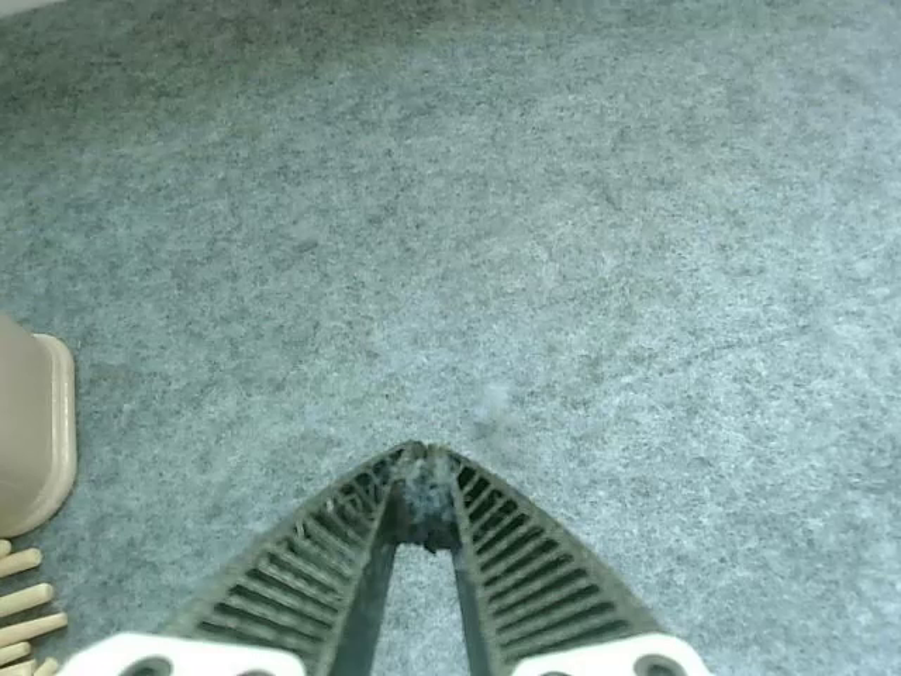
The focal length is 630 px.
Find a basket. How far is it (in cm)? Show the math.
Location: (30, 423)
Opposite edges: (38, 334), (38, 526)
Size in the image = 526 - 334 = 192 px
Actual size ≈ 6.5 cm
Depth = focal length * actual size / size in the image = 630 * 6.5 / 192 = 21.3 cm
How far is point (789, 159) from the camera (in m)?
0.255
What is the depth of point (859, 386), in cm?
20.6
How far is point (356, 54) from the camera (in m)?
0.298
